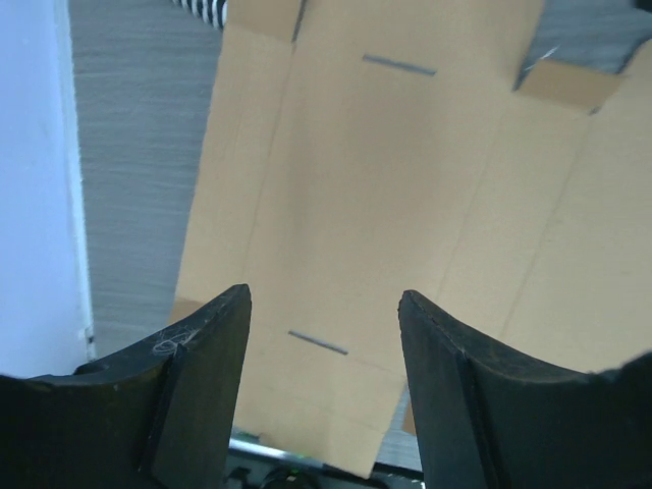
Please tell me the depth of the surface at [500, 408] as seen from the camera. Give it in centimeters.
~6.2cm

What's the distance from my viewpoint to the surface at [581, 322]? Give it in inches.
~12.8in

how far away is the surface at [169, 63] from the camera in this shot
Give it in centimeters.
~37.1cm

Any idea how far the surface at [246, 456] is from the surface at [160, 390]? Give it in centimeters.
~41.0cm

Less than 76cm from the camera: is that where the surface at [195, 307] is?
Yes

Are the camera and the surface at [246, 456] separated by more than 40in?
No

